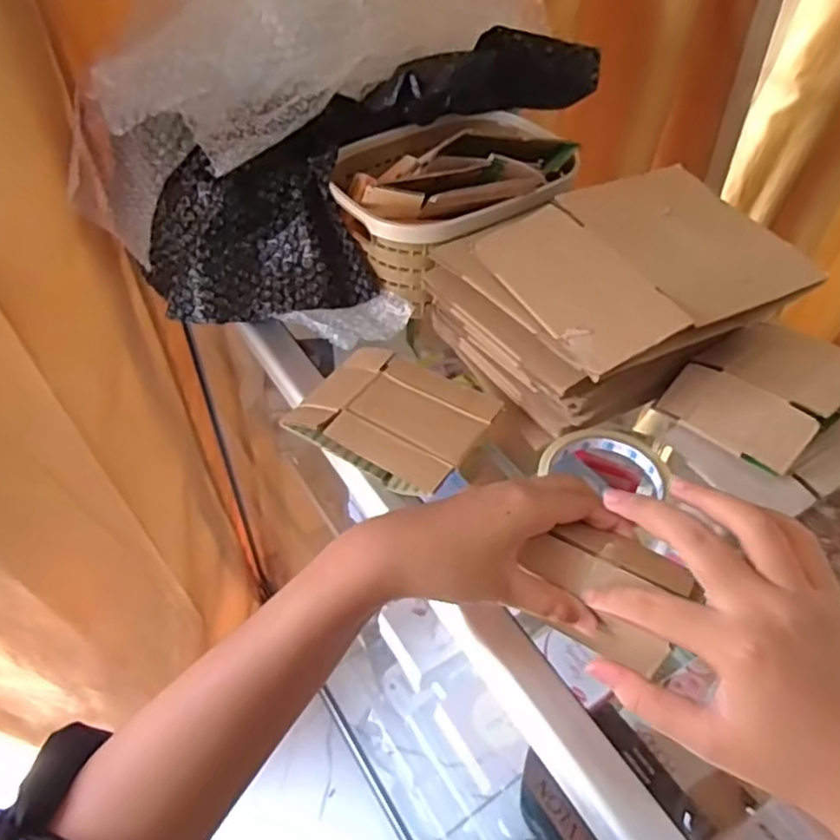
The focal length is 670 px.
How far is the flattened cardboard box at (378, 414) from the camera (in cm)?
50.2
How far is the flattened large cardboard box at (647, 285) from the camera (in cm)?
48.8
